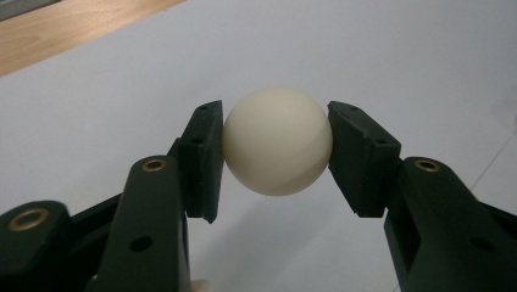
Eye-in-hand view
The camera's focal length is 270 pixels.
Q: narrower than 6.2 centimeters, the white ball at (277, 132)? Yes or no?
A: Yes
